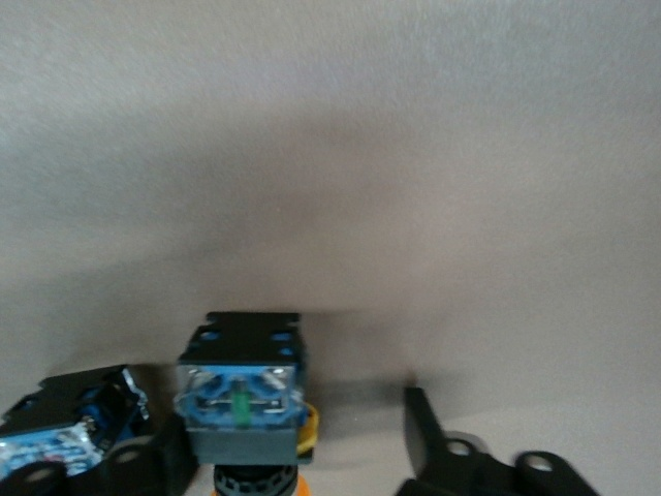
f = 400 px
<question>How big is the gap between the gripper tips and the upright button at (243,388)? Roughly is fine.</question>
<answer>Around 6 centimeters</answer>
